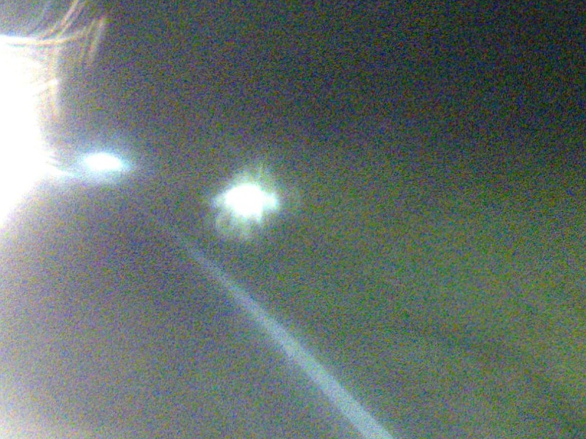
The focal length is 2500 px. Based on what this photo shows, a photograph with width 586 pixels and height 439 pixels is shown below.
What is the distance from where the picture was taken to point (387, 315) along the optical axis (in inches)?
811

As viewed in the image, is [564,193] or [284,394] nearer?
[284,394]

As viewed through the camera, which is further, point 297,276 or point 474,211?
point 474,211

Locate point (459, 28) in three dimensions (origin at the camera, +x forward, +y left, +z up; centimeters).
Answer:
(4161, -275, 317)

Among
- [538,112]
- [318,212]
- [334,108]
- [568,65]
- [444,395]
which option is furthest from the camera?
[334,108]

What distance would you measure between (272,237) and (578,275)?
40.4ft

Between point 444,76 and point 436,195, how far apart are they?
9734 millimetres

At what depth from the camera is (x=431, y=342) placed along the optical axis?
58.0ft

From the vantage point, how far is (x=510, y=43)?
40.1 meters

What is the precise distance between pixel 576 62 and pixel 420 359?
14.9 meters

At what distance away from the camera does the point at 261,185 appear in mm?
32255

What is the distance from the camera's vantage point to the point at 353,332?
1892 centimetres

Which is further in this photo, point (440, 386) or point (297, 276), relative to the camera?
point (297, 276)

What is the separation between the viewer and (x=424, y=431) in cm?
1267

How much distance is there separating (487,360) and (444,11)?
26.4 metres

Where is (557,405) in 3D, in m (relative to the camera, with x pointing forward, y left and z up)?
(13.52, -1.41, -0.99)

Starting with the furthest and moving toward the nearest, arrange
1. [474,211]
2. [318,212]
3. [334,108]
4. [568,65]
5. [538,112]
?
1. [334,108]
2. [318,212]
3. [568,65]
4. [538,112]
5. [474,211]

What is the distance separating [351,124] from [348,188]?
774 centimetres

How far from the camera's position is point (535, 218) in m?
24.6

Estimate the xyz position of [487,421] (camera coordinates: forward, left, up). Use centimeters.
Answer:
(1306, -101, -104)

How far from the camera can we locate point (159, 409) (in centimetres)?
1369

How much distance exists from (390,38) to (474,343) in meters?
31.8

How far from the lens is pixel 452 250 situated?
25.5m
